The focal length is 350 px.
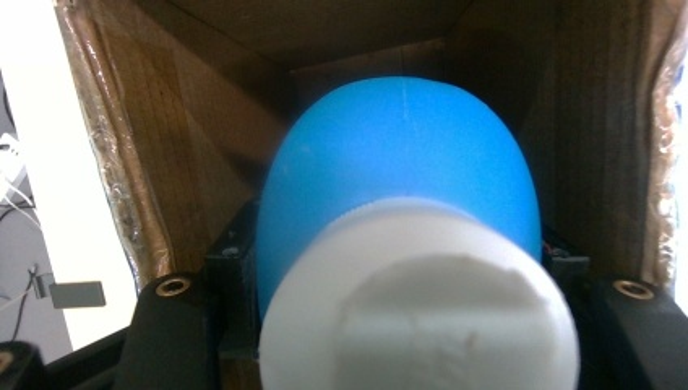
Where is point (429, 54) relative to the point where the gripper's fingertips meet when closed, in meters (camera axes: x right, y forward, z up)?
(0.040, 0.094, 0.089)

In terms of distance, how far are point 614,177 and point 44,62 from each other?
32.9 centimetres

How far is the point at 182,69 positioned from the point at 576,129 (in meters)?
0.095

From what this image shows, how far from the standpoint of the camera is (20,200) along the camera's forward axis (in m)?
0.276

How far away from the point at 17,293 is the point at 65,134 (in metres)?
0.153

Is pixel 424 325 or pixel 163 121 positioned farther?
pixel 163 121

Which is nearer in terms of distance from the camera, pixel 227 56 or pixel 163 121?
pixel 163 121

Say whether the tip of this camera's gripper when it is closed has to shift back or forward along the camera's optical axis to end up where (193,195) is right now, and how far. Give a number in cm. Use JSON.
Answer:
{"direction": "back", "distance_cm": 3.0}

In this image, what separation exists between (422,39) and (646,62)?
155 mm

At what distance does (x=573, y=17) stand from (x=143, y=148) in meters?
0.094

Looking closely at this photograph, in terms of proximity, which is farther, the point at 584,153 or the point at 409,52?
the point at 409,52

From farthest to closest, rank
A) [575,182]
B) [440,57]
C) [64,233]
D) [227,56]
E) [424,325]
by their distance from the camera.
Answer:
[64,233]
[440,57]
[227,56]
[575,182]
[424,325]

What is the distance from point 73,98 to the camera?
9.73 inches

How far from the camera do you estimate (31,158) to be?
260 mm

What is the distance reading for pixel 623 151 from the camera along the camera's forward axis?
0.209ft

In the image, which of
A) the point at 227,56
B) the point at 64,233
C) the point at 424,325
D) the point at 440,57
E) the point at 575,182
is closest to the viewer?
the point at 424,325

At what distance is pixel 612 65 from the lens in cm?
6.4

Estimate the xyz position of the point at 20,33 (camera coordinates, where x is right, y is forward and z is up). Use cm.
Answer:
(-22.4, 24.3, 11.2)

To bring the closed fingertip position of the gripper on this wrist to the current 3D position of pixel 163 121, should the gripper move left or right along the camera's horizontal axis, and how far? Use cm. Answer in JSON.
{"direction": "left", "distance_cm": 5.1}

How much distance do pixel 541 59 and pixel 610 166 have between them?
0.036 metres

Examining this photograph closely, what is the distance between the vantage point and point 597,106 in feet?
0.227

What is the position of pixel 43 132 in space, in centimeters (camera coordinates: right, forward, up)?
(-21.9, 25.5, 4.6)

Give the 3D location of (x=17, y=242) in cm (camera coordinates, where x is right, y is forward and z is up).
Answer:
(-26.6, 28.5, -3.9)

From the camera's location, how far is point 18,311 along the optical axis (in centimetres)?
29.8

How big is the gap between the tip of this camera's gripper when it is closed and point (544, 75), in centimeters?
5.9

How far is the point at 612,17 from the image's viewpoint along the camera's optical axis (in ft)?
0.207

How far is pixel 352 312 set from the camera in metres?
0.050
